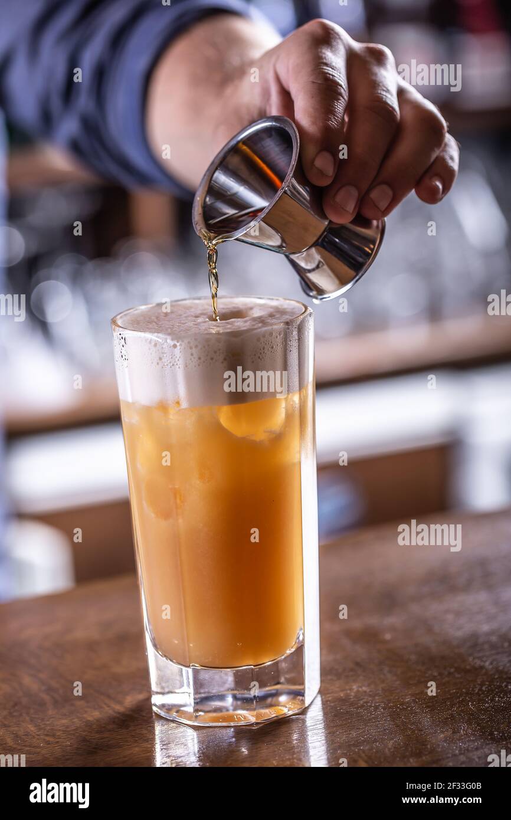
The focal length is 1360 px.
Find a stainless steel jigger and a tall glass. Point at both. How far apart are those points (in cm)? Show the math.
Stainless steel jigger: at (281, 210), depth ≈ 44.4 cm
Tall glass: at (224, 504), depth ≈ 46.4 cm
Difference across the image ≈ 9.9 cm
Depth difference = 46.4 − 44.4 = 2.0 cm
Total distance = √(difference across the image² + depth difference²) = √(9.9² + 2.0²) = 10.1 cm
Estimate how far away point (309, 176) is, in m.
0.450
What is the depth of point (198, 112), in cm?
58.6
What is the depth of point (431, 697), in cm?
47.6
